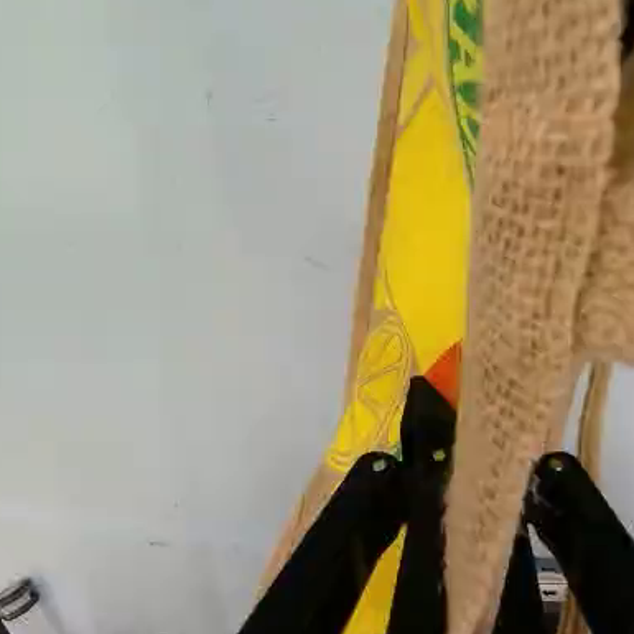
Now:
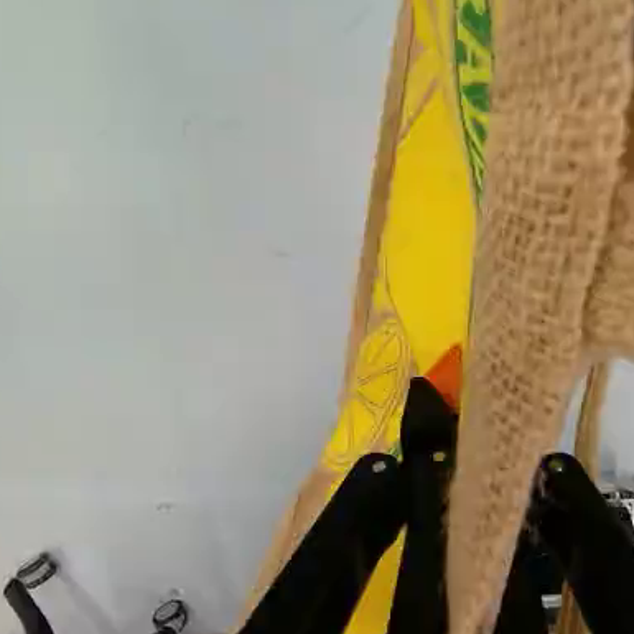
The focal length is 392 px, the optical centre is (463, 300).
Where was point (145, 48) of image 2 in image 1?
[165, 0]
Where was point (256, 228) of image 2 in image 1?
[284, 228]
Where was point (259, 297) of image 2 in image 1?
[282, 311]
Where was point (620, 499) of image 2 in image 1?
out of view
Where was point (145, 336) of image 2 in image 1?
[146, 348]
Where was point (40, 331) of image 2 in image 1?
[26, 333]
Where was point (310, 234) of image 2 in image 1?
[349, 240]
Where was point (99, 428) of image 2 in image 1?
[88, 450]
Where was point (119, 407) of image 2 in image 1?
[111, 428]
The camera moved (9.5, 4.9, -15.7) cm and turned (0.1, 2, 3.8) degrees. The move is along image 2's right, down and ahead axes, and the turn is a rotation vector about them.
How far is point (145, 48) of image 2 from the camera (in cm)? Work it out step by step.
Same point in image 1: (165, 0)
Lens distortion: too large to triangulate
Depth by eye: about 73.4 cm
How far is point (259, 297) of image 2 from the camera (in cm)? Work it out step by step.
Same point in image 1: (282, 311)
Lens distortion: small
With the camera's turn undone = (282, 311) rotated by (-0.1, -2, -3.8) degrees = (266, 325)
Shift in y = 325 - 297 = 28 px
Pixels from centre = 325 - 300 = 25 px
Depth = (focal length * move down - pixels from centre * move ahead) / shift = (392 * 4.9 - 25 * (-15.7)) / 28 = (1920.8 - (-392.5)) / 28 = 2313.3 / 28 = 82.6 cm
